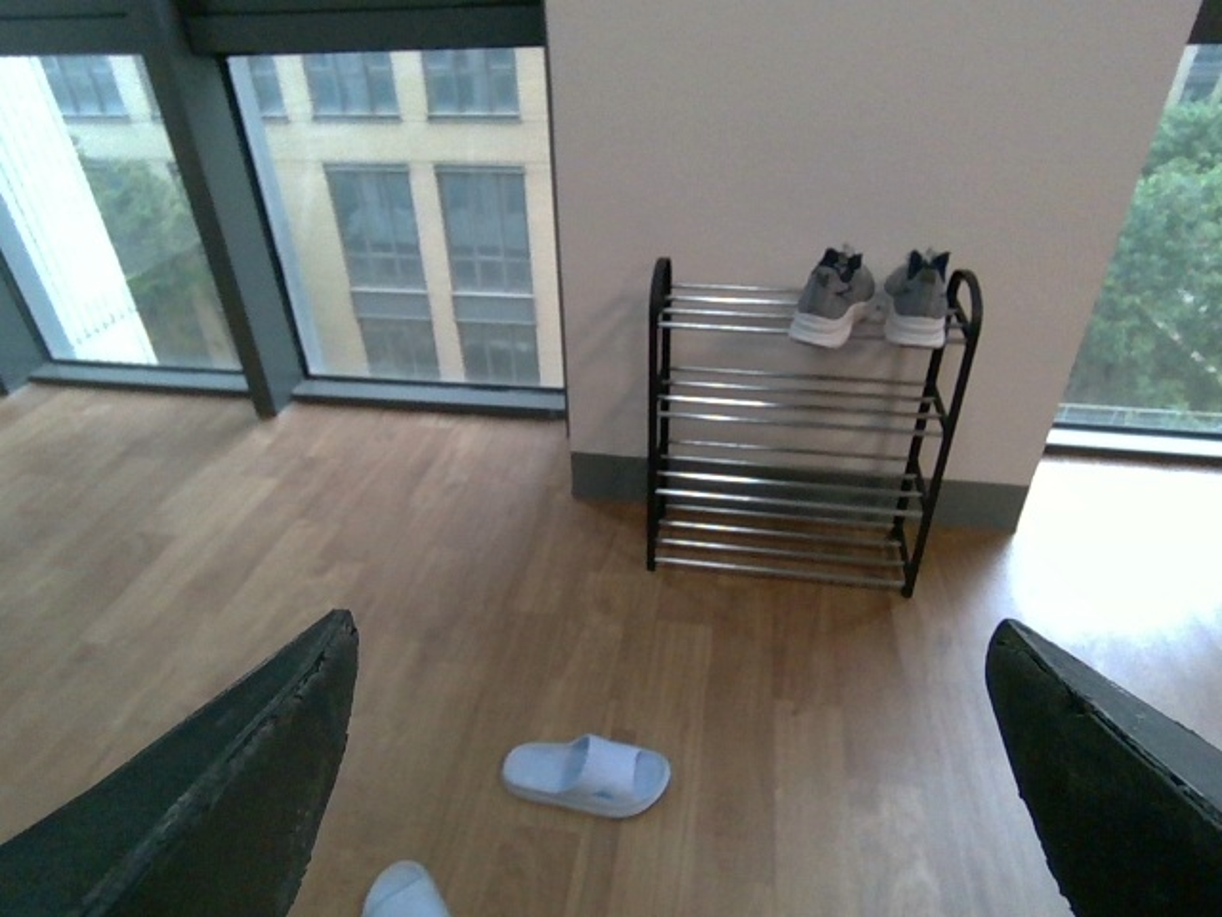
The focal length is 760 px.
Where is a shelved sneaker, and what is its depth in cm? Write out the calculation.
Location: (837, 291)
Edges: (816, 344), (857, 254)
Apparent size = √((857 - 816)² + (344 - 254)²) = 99 px
Real size ≈ 13.9 cm
Distance from the camera = focal length × real size / apparent size = 760 × 13.9 / 99 = 106.7 cm
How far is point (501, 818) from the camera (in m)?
0.945
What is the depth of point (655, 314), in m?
1.120
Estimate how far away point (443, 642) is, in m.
1.187
